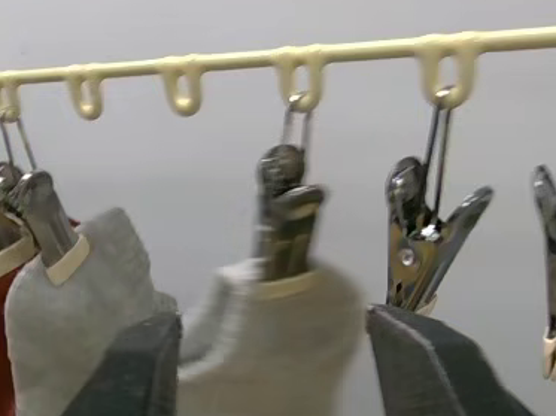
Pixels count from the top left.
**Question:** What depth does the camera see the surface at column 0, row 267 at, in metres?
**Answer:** 0.239 m

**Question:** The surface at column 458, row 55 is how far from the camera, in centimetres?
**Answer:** 15.7 cm

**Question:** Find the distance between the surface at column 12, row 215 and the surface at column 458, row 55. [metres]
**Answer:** 0.179 m

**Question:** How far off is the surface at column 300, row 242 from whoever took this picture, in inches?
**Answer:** 7.1 in

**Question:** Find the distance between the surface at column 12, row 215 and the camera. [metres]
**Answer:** 0.235 m

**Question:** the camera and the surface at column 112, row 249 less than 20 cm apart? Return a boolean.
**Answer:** false

